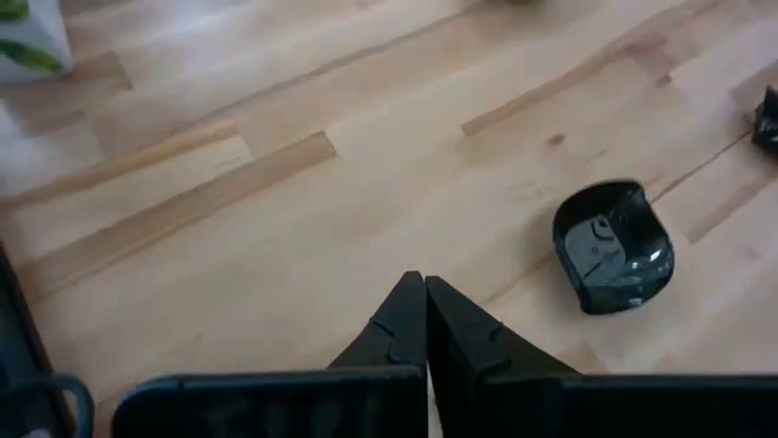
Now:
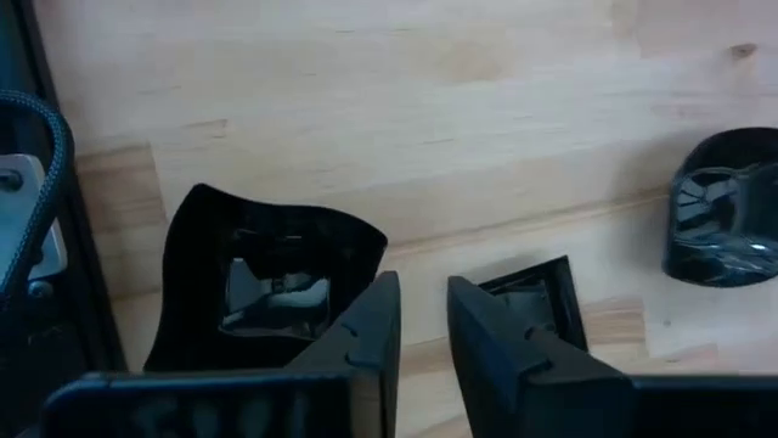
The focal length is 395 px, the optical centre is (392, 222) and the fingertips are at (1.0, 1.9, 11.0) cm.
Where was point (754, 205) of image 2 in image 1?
[624, 236]
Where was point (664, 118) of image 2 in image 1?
[529, 201]
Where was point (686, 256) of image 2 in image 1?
[600, 293]
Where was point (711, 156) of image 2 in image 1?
[576, 212]
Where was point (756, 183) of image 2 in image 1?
[613, 221]
